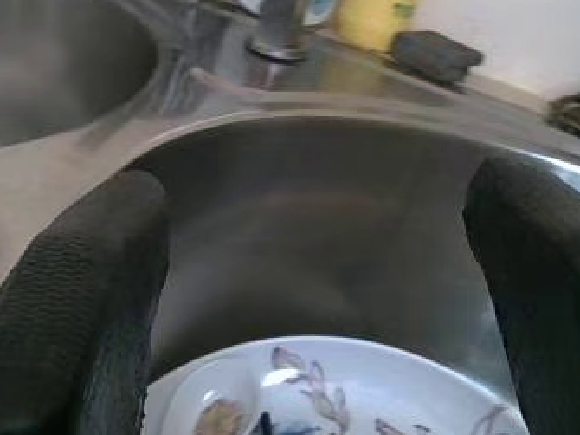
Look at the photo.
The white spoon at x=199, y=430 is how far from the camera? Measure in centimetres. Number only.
31.2
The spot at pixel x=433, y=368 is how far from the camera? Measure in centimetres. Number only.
36.5
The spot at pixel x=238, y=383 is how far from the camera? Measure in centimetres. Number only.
34.0
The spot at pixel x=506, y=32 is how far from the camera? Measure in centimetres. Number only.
49.8
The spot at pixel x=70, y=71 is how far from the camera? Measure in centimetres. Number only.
47.2
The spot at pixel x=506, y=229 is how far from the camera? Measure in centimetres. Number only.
9.3
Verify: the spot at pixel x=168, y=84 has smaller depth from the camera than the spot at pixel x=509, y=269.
no
